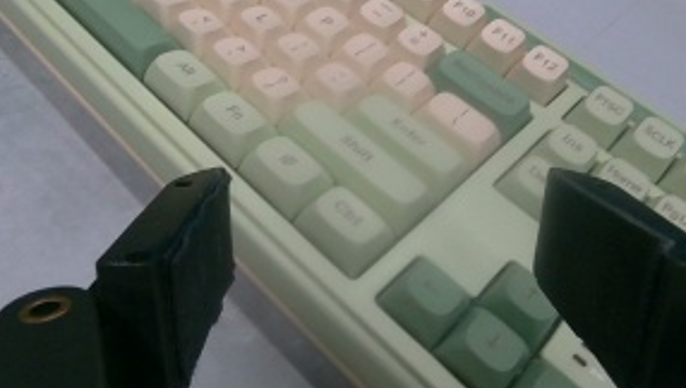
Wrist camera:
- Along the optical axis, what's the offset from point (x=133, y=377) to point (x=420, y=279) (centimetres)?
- 6 centimetres
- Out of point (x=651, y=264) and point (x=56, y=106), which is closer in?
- point (x=651, y=264)
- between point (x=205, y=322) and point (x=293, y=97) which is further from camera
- point (x=293, y=97)
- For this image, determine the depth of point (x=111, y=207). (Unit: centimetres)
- 16 centimetres
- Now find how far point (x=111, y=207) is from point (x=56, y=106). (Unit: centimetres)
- 5 centimetres
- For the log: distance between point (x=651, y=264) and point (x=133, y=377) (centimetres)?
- 7 centimetres
